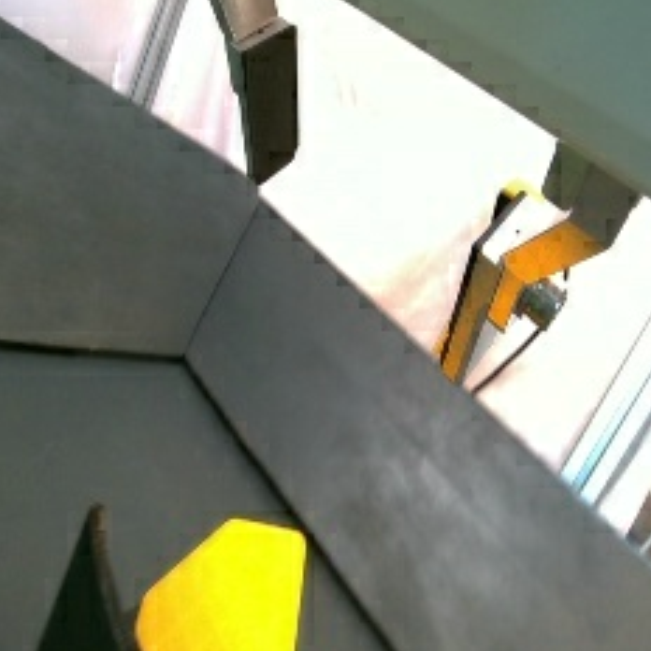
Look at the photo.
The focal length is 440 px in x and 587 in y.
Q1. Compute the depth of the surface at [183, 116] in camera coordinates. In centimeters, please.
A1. 87.3 cm

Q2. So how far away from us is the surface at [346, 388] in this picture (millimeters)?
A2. 466 mm

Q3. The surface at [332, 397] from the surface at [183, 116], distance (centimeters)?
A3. 62.3 cm

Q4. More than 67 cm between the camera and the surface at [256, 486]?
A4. no

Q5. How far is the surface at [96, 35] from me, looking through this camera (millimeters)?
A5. 874 mm

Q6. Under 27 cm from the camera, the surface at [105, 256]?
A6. no

